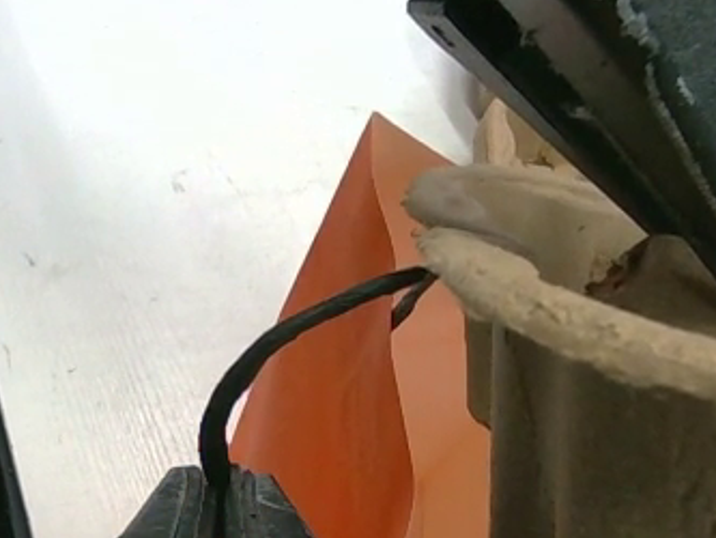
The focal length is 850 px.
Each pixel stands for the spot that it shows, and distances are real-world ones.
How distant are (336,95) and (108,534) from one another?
347mm

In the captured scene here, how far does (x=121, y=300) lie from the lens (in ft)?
1.588

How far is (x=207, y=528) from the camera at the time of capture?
0.370 feet

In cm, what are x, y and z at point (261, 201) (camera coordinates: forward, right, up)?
(54.9, -6.3, 4.3)

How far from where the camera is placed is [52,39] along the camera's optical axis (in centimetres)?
57.1

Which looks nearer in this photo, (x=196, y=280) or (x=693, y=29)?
(x=693, y=29)

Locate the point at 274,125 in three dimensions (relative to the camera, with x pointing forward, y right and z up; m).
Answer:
(0.585, -0.058, 0.097)

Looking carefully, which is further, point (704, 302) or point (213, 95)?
point (213, 95)

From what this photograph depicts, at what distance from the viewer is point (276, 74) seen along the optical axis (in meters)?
0.611

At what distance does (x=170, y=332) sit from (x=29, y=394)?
89mm

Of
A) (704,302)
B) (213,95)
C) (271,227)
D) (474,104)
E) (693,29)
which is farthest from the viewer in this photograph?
(474,104)

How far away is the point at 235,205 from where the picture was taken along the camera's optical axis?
0.542 metres

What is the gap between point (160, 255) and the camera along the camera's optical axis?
0.507m

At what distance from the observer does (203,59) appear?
59.9 centimetres

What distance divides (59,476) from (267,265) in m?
0.182

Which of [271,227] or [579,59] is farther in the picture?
[271,227]

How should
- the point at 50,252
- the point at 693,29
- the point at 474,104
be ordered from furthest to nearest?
1. the point at 474,104
2. the point at 50,252
3. the point at 693,29

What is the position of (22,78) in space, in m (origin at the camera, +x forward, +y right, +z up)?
(0.547, -0.222, 0.127)

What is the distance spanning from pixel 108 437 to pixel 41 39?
0.958ft

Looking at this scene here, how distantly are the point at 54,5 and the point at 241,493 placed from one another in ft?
1.800

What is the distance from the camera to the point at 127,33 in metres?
0.593

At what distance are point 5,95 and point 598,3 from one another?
52.0 centimetres

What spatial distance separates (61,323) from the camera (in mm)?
465
